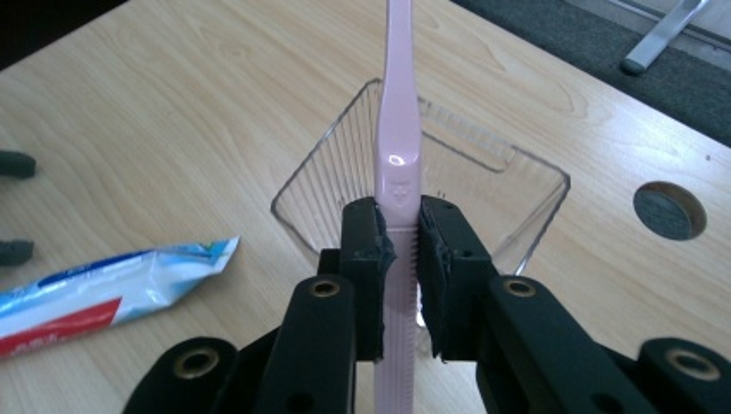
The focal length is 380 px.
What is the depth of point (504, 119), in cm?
32.5
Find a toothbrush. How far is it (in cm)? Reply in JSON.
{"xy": [397, 157], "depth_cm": 9.1}
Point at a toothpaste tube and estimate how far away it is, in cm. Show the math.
Pixel: (111, 290)
Edges: (107, 259), (125, 320)
Size in pixels = sqrt((125 - 107)**2 + (320 - 259)**2) = 64 px
Real size ~ 4.3 cm
Distance = focal length * real size / size in pixels = 380 * 4.3 / 64 = 25.5 cm
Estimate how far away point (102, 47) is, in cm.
39.2
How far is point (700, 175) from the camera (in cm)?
29.3
